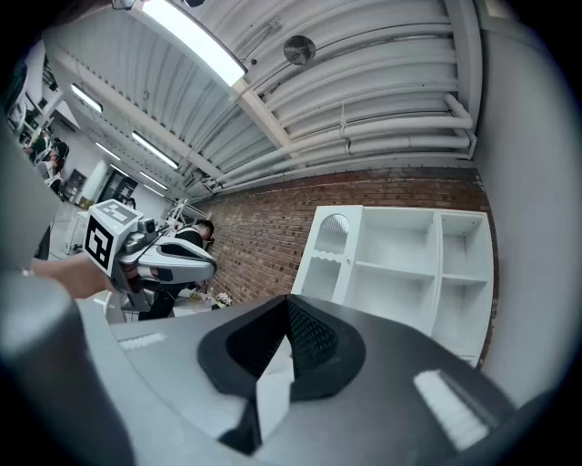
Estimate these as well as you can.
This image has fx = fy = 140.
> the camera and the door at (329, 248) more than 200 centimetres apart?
no
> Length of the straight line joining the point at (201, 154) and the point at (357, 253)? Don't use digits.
three hundred thirty-six centimetres
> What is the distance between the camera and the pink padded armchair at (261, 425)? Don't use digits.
pink padded armchair not visible
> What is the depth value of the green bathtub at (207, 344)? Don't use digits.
not in view
